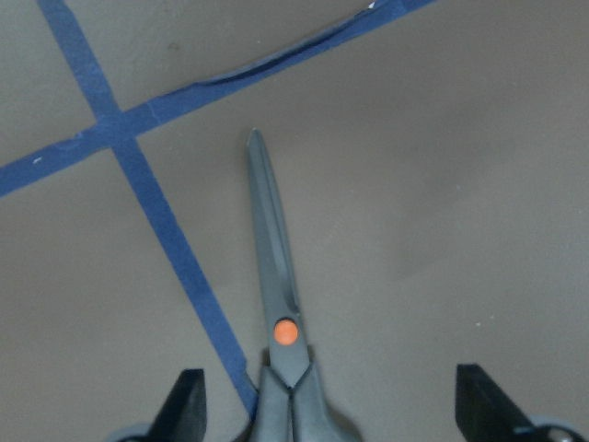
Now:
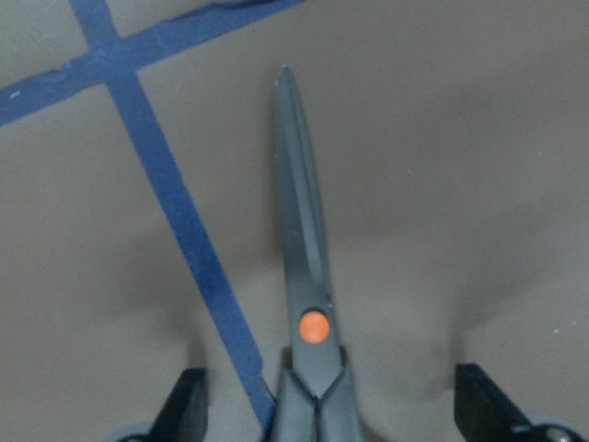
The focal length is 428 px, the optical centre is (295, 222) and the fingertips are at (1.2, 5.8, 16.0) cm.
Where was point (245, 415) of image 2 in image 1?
[234, 405]
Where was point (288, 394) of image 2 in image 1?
[268, 385]
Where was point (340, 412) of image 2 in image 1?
[310, 398]
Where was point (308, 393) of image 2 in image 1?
[284, 384]
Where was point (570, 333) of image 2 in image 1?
[489, 325]
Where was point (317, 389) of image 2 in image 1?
[291, 380]
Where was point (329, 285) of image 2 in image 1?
[296, 299]
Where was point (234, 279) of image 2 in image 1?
[221, 297]
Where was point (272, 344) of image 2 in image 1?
[254, 347]
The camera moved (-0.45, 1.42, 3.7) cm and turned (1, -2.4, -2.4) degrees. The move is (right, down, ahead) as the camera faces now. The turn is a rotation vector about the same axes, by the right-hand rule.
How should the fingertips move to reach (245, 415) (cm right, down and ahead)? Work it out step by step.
In image 1: (234, 405)
Lens distortion: small
With the camera's turn undone = (234, 405) rotated by (-1, 2.4, 2.4) degrees = (244, 411)
Parallax in y = 411 - 415 = -4 px, too small to triangulate
Estimated depth ≈ 15.0 cm
Right of the camera = (x - centre x) · depth / focal length = (245 - 295) · 15.0 / 428 = -1.8 cm
Down from the camera = (y - centre y) · depth / focal length = (415 - 222) · 15.0 / 428 = 6.8 cm
Offset = (right, down, depth) - fingertips = (-1.8, 6.8, 15.0) - (1.2, 5.8, 16.0) = (-3.0, 1.0, -1.0) cm
Between the fingers? maybe
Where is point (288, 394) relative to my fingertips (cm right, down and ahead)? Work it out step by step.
In image 1: (268, 385)
Lens distortion: small
With the camera's turn undone = (268, 385) rotated by (-1, 2.4, 2.4) degrees = (279, 392)
Parallax in x = 279 - 288 = -9 px, too small to triangulate
Estimated depth ≈ 14.2 cm
Right of the camera = (x - centre x) · depth / focal length = (288 - 295) · 14.2 / 428 = -0.2 cm
Down from the camera = (y - centre y) · depth / focal length = (394 - 222) · 14.2 / 428 = 5.7 cm
Offset = (right, down, depth) - fingertips = (-0.2, 5.7, 14.2) - (1.2, 5.8, 16.0) = (-1.4, -0.1, -1.8) cm
Between the fingers? yes
